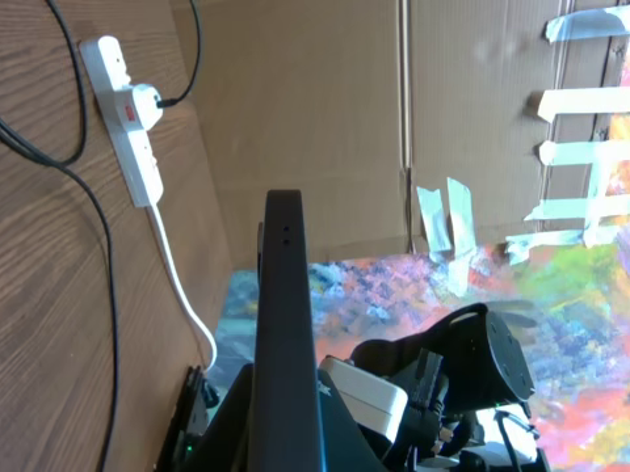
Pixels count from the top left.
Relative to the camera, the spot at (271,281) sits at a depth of 9.1 cm.
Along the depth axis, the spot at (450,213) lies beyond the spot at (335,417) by 96.2 cm.
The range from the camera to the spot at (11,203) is 32.9 cm.
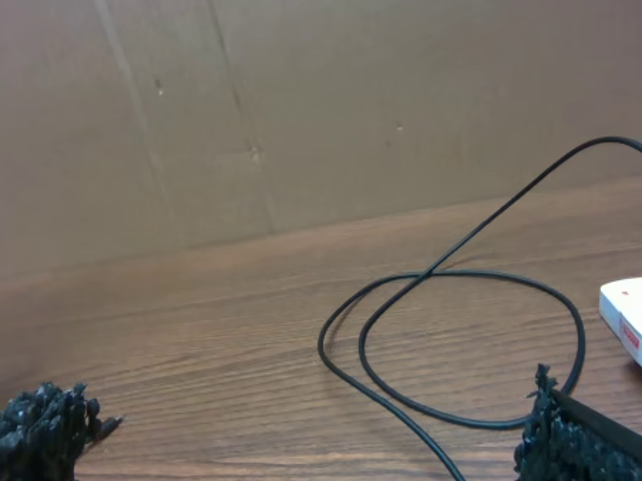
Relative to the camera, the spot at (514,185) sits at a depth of 59.6 cm.
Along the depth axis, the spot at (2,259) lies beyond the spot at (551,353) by 38.6 cm.
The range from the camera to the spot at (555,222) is 51.3 cm.
